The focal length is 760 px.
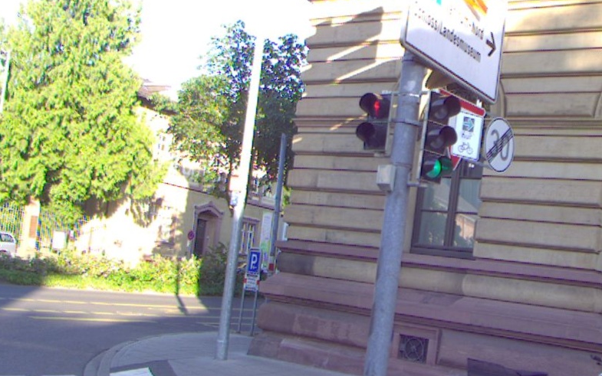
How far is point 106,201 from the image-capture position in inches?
1737

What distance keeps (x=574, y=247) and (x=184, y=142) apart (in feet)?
67.3

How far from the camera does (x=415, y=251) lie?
1103 centimetres

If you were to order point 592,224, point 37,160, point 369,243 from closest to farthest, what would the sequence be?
point 592,224 < point 369,243 < point 37,160

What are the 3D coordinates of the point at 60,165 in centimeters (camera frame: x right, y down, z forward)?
(-1270, -103, 4343)

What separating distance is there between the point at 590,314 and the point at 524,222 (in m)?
1.46

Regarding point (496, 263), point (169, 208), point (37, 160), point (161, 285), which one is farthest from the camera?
point (169, 208)

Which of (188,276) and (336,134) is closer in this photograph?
(336,134)

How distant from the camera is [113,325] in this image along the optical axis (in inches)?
616

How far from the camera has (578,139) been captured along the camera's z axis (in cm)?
926

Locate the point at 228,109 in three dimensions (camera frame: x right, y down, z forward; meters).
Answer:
(-2.45, -2.63, 28.14)

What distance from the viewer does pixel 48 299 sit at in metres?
19.4

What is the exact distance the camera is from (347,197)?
11.4m

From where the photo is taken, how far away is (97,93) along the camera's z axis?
43.4m

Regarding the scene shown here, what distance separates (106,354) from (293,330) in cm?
291

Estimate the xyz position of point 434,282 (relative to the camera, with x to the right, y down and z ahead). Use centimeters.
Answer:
(189, 129, 1055)

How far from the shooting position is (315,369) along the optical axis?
10.9m

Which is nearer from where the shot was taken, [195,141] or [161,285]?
[161,285]

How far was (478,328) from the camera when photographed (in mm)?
9491

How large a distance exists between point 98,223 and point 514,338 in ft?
137

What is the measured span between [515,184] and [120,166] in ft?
116

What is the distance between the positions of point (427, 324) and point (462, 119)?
12.5 feet

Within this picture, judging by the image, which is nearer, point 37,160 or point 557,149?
point 557,149
